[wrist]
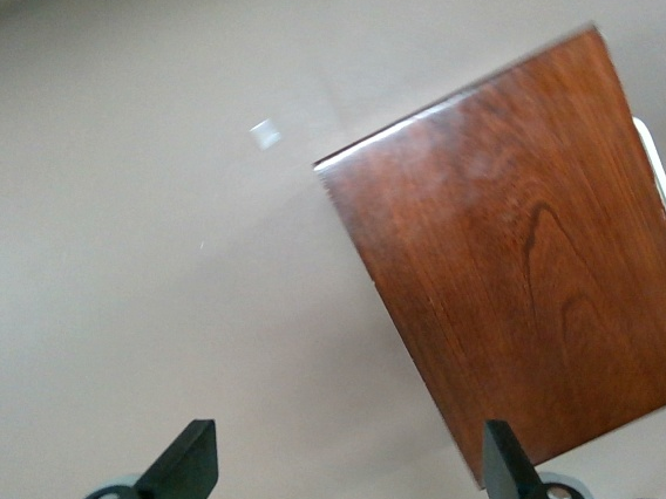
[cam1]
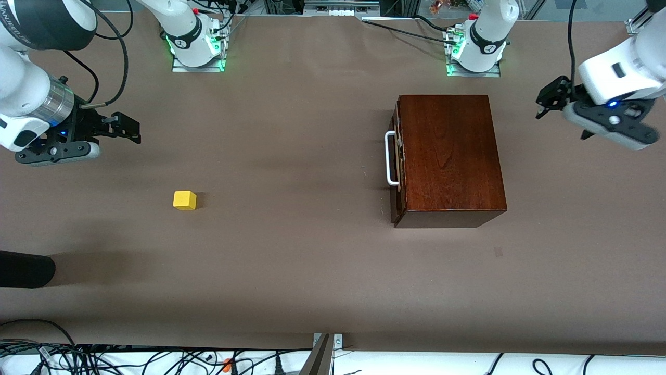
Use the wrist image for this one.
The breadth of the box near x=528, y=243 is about 25.3 centimeters.
